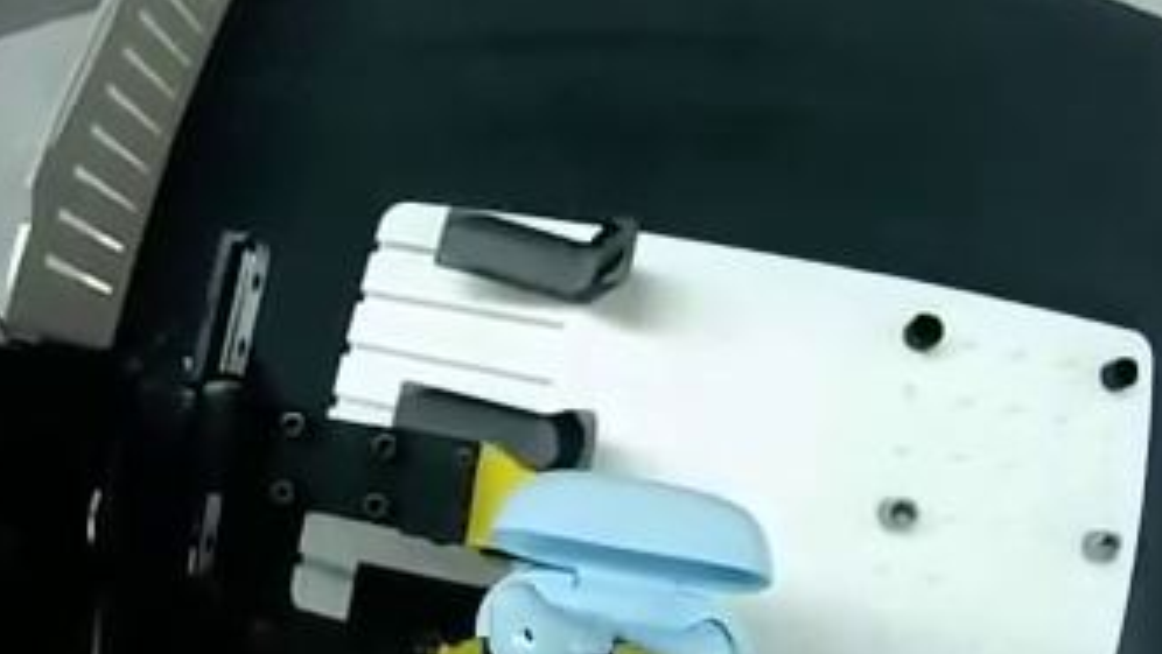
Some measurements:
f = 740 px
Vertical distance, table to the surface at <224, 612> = 11.8 centimeters.
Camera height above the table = 24.9 centimeters.
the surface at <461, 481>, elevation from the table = 11.8 centimeters.
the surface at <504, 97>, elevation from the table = 0.0 centimeters.
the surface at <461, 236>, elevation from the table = 3.5 centimeters.
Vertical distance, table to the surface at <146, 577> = 12.4 centimeters.
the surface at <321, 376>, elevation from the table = 0.0 centimeters.
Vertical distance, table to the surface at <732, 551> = 13.0 centimeters.
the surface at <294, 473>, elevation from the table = 11.8 centimeters.
